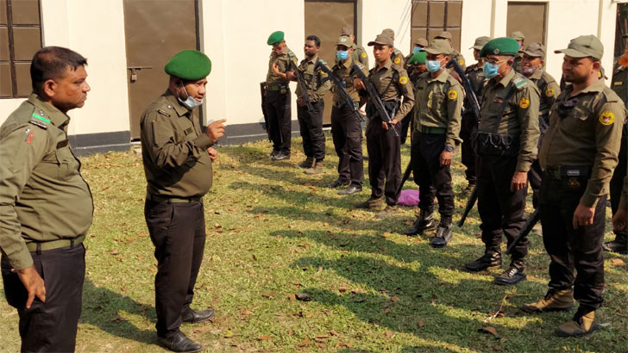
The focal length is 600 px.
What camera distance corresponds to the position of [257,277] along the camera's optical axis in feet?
20.8

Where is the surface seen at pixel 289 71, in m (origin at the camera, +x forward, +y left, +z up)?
(11.11, 0.45, 1.95)

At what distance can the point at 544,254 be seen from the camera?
6.95 m

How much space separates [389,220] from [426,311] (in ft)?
8.96

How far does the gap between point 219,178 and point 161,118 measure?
602 centimetres

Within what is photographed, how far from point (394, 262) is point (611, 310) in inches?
86.8

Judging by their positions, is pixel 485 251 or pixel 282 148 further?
pixel 282 148

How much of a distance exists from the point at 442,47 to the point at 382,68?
1.45 m

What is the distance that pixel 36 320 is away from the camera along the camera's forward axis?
3389mm

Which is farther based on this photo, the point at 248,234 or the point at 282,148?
the point at 282,148

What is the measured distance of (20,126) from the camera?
321 cm

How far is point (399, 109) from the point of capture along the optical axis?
8.13 metres

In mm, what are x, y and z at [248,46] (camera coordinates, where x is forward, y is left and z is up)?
(12773, 1397, 2767)

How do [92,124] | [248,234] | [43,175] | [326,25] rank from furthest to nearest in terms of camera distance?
[326,25]
[92,124]
[248,234]
[43,175]

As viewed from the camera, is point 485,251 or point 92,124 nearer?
point 485,251

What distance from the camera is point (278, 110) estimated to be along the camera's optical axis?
11.5 meters

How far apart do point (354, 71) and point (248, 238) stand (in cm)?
301

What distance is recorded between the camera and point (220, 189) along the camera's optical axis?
9.82m

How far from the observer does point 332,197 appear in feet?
30.7

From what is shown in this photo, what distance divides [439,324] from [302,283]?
1.50 meters

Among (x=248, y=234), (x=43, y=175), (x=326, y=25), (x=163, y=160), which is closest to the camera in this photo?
(x=43, y=175)

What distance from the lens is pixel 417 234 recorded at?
7.64m

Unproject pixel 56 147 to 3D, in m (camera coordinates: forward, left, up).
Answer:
(3.37, 1.44, 0.16)
